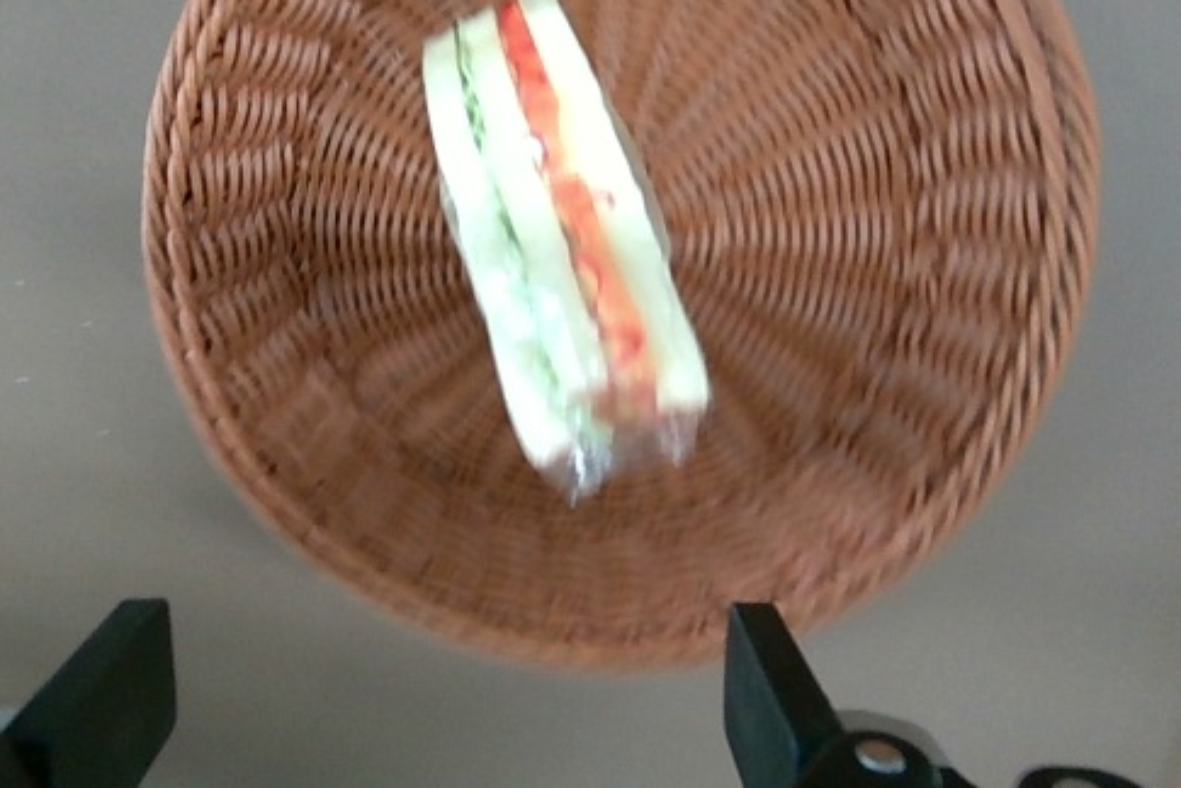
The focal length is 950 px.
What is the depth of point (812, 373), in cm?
33.9
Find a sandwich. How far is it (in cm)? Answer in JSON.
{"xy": [557, 229], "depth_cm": 23.7}
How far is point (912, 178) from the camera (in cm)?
32.1
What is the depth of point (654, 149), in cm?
32.4
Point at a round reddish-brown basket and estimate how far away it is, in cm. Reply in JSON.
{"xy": [232, 132], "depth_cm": 29.9}
